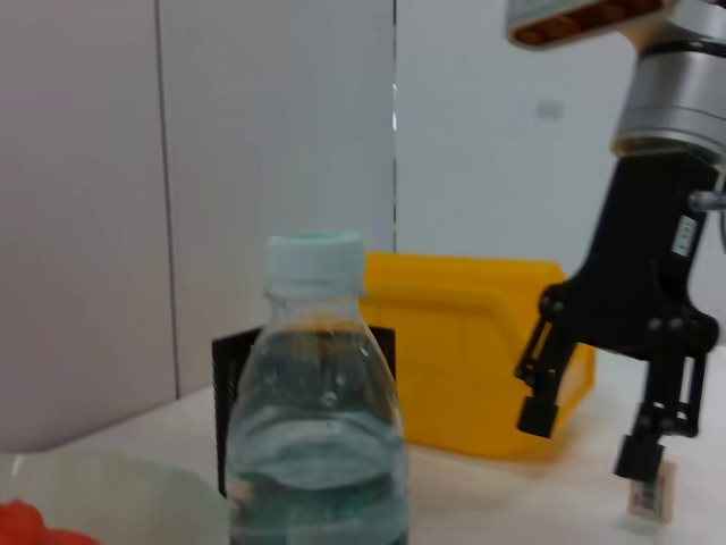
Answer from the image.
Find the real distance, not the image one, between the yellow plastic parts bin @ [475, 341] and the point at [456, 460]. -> 3.4 inches
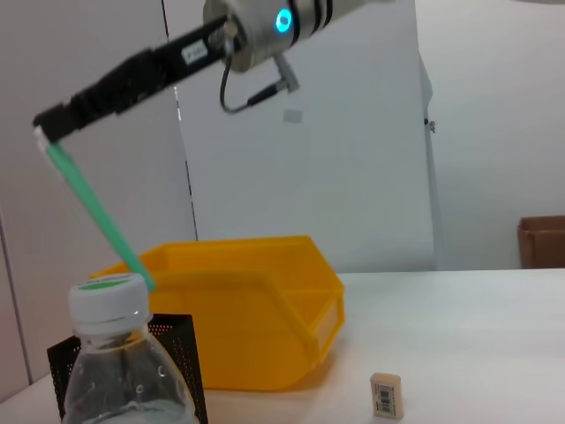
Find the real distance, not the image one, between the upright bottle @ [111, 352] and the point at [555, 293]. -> 23.2 inches
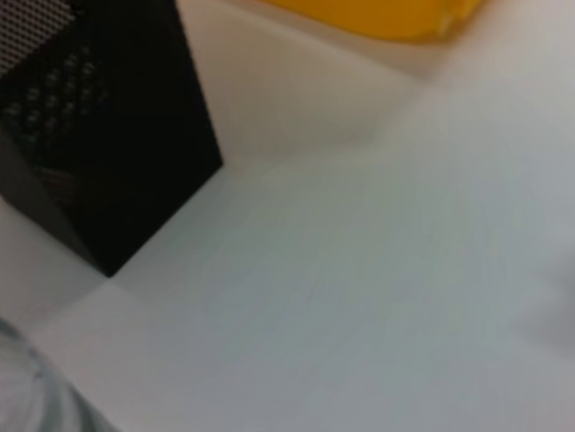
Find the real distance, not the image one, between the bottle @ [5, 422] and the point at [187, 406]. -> 4.5 inches
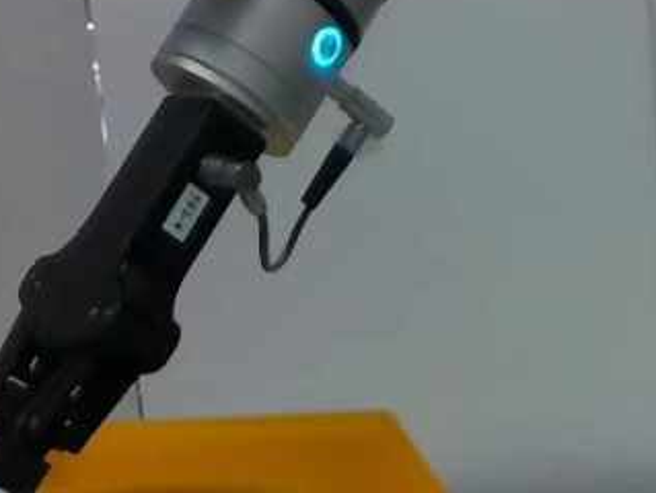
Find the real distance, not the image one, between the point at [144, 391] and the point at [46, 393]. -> 20.7 inches
